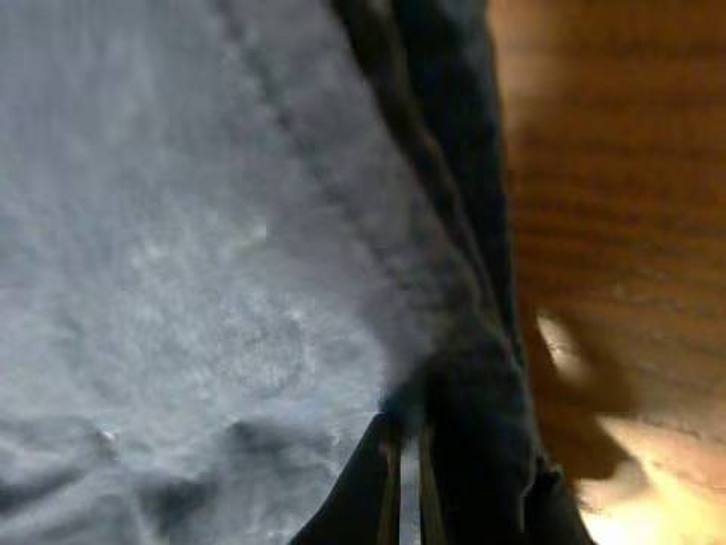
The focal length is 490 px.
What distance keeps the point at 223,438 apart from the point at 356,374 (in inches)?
1.94

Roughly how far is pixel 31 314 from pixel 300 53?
10.9cm

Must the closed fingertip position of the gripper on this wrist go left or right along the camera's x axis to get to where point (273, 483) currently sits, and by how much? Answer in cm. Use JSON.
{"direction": "left", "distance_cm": 3.1}

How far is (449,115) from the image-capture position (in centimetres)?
6.9

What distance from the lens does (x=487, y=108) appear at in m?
0.065

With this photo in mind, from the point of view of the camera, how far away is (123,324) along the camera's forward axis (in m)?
0.121

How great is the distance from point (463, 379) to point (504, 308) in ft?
0.052

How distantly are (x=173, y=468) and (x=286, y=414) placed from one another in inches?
2.10

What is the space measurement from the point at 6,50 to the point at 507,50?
91mm

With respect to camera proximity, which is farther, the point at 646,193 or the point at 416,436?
the point at 416,436

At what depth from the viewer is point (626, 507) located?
3.27 inches

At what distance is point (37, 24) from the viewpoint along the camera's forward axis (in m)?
0.088

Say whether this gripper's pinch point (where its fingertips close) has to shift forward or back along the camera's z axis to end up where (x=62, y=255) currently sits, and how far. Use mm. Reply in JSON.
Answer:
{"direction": "forward", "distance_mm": 24}

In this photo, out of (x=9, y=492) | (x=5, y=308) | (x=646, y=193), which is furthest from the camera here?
(x=9, y=492)

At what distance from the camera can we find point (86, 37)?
0.278 feet

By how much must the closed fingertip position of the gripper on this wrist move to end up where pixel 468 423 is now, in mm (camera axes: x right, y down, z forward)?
(11, -7, -7)

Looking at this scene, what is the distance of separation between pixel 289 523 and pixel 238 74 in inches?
4.32

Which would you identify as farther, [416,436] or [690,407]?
[416,436]

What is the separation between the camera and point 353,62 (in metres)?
0.069

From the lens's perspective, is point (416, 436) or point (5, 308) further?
point (5, 308)

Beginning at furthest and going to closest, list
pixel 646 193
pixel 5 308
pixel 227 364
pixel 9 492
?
pixel 9 492 > pixel 5 308 > pixel 227 364 > pixel 646 193

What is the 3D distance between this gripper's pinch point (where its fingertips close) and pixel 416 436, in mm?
3

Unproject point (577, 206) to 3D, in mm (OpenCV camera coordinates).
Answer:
(29, -9, 64)

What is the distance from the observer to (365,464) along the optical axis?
0.234 ft

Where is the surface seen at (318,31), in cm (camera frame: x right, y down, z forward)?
(-0.6, -3.4, 6.9)

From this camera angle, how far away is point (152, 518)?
0.158 m

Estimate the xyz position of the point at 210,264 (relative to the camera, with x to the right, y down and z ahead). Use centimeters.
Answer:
(-3.0, -0.2, 10.0)
